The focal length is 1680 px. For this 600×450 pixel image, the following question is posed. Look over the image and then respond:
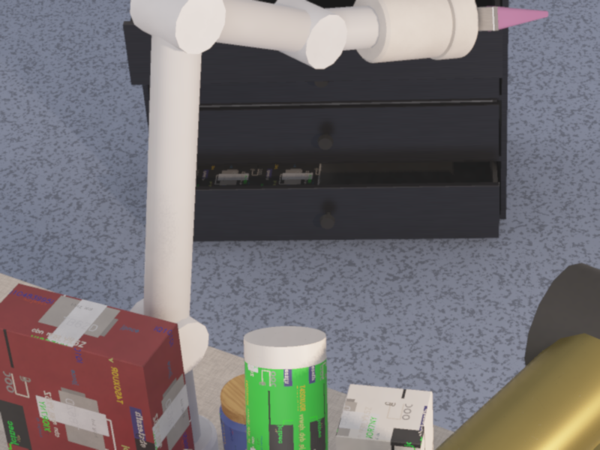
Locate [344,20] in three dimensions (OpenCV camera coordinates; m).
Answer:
(0.042, -0.191, 1.571)

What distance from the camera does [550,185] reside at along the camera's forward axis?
3.14m

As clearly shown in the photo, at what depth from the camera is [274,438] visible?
112.4 cm

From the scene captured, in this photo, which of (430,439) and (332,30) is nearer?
(430,439)

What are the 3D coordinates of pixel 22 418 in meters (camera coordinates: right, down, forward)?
(-0.243, 0.169, 1.477)

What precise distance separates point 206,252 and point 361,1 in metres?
1.47

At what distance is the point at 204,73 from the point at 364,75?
0.26 meters

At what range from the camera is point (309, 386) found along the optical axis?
1.12 metres

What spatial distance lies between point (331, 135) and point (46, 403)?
157.0 centimetres

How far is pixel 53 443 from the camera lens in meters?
1.48

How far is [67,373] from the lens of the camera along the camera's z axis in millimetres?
1415

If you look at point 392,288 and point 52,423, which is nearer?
point 52,423

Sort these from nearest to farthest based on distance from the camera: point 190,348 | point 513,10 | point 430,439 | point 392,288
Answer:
point 430,439 < point 190,348 < point 513,10 < point 392,288

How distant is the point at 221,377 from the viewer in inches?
66.86

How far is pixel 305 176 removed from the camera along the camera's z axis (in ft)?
10.29

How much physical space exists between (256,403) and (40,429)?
0.41 metres

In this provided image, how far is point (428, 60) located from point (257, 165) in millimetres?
577

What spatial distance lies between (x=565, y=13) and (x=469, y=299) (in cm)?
101.6

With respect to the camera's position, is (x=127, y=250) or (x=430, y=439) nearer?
(x=430, y=439)

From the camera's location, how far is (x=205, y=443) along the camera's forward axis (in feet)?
5.15

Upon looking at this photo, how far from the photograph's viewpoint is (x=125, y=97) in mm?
3491

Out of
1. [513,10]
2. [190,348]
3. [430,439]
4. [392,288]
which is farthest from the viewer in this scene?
[392,288]

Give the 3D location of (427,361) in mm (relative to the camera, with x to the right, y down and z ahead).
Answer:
(208, 223, 2759)
